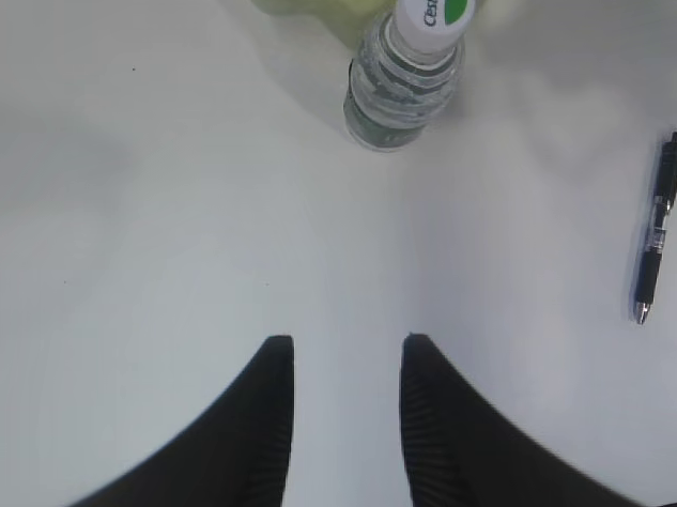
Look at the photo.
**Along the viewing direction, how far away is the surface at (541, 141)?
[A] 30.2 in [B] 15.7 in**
[B]

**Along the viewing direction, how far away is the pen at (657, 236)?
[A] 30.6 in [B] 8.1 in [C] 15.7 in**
[C]

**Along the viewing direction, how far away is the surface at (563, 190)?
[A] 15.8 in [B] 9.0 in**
[A]

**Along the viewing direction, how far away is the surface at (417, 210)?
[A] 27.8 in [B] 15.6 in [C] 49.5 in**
[B]

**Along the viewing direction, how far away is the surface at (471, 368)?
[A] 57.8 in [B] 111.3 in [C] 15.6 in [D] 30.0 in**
[C]

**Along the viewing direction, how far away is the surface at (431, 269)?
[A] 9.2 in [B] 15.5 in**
[B]

